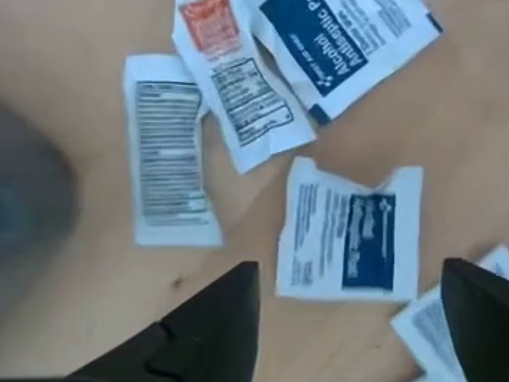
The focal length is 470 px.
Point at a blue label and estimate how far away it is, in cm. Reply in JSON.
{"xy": [324, 50], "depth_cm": 14.8}
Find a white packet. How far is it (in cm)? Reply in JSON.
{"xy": [251, 102], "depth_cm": 14.9}
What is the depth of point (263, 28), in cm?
14.6
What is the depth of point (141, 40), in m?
0.145
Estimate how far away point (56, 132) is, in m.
0.148
